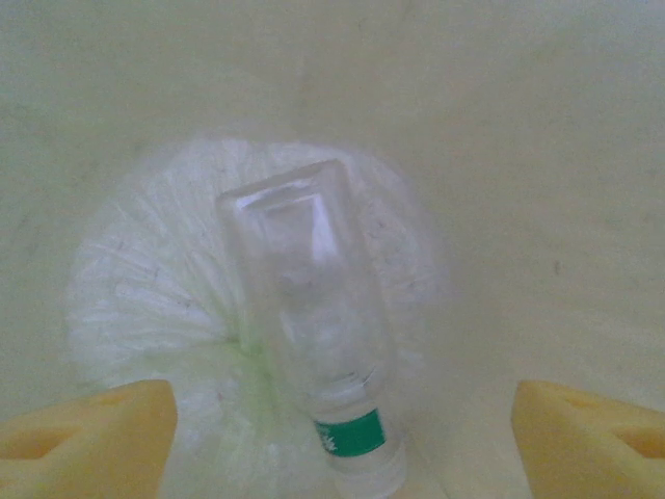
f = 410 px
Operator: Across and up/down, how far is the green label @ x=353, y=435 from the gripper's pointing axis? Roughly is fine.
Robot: Move 1 cm to the right and 9 cm down.
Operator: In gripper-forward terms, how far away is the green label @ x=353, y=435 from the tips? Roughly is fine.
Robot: Still 7 cm.
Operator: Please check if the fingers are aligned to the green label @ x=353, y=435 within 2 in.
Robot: No
